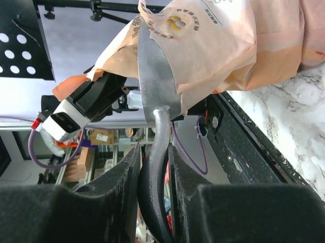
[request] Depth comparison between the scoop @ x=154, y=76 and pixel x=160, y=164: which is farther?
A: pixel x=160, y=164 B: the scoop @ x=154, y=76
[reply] B: the scoop @ x=154, y=76
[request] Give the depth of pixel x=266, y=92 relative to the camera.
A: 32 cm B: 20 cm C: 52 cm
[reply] A: 32 cm
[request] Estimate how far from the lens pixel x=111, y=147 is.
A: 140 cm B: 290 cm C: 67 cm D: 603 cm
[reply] B: 290 cm
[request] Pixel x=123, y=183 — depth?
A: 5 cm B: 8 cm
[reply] B: 8 cm
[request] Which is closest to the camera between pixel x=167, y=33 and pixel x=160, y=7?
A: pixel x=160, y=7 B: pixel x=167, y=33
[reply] B: pixel x=167, y=33
